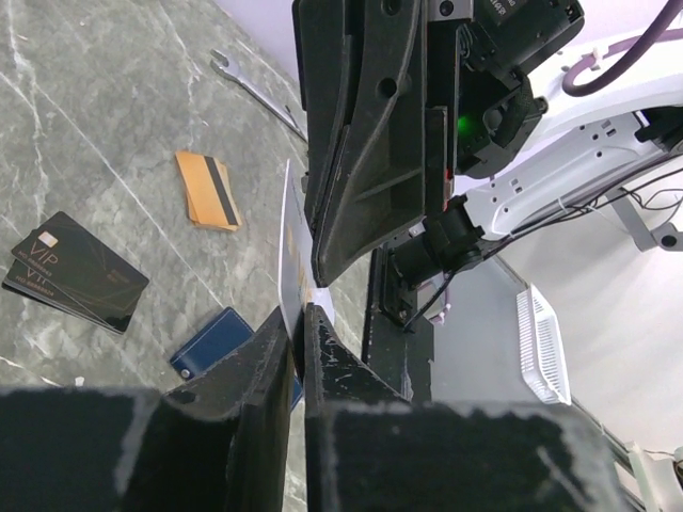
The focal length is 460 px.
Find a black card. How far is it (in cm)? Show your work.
Position in the image: (85, 271)
Opposite edges: (34, 231), (134, 309)
Span in pixels = sqrt((134 - 34)^2 + (309 - 231)^2) = 127 px
Real span ≈ 8.9 cm
Depth = focal length * real span / span in pixels = 460 * 8.9 / 127 = 32.2 cm
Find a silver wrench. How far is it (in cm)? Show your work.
Position in the image: (224, 64)
Opposite edges: (212, 56), (297, 123)
Span in pixels = sqrt((297 - 212)^2 + (123 - 56)^2) = 108 px
Real span ≈ 14.4 cm
Depth = focal length * real span / span in pixels = 460 * 14.4 / 108 = 61.3 cm
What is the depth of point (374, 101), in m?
0.181
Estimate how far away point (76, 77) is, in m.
0.428
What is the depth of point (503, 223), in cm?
54.8
